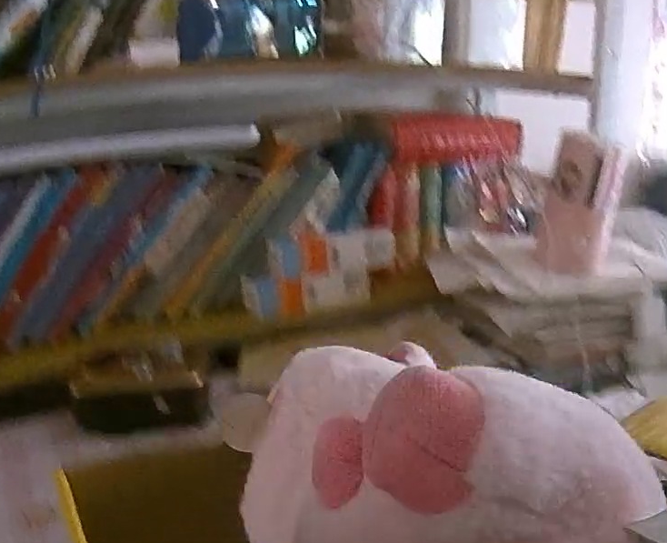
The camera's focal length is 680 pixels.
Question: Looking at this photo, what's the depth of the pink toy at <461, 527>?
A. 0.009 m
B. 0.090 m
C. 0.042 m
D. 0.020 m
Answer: B. 0.090 m

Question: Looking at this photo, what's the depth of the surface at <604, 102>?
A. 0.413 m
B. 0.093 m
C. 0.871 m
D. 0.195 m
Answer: C. 0.871 m

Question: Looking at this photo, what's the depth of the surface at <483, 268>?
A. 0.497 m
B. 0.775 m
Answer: B. 0.775 m

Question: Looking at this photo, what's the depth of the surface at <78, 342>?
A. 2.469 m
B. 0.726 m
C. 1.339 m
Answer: B. 0.726 m

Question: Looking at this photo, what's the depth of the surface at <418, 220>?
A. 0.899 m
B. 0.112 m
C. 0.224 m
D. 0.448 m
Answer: A. 0.899 m

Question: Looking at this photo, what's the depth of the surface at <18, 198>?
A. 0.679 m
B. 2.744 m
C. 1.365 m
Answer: A. 0.679 m

